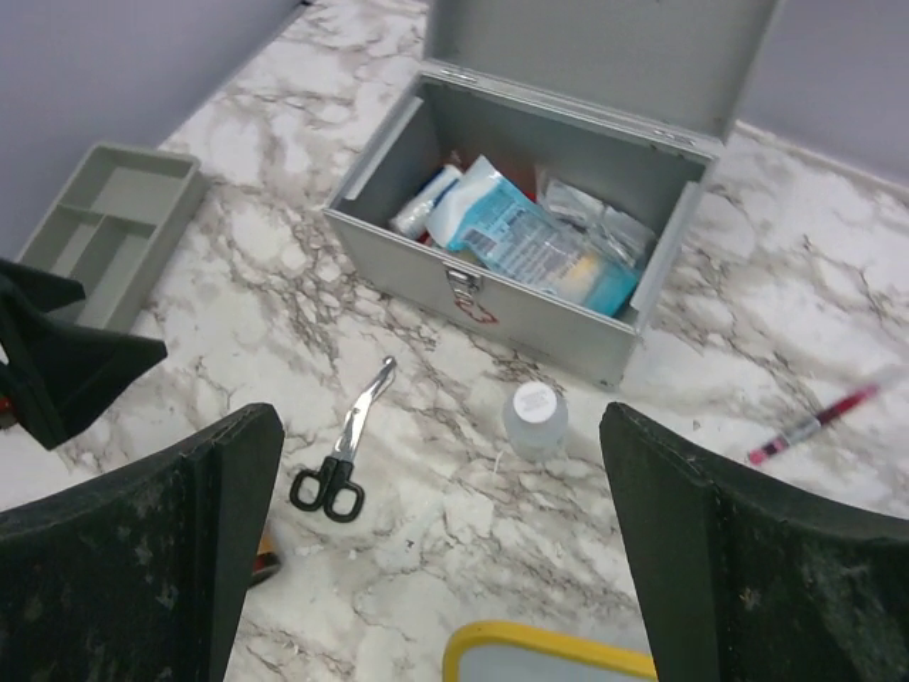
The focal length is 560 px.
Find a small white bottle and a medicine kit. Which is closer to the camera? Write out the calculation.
Small white bottle: pixel (534, 415), depth ≈ 36.1 cm
Medicine kit: pixel (614, 95), depth ≈ 44.6 cm
Compare the depths: 36.1 < 44.6
Closer to the camera: small white bottle
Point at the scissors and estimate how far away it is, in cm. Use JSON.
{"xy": [333, 479], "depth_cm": 45.9}
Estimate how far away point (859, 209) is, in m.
0.50
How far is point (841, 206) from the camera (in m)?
0.50
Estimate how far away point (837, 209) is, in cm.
50.0
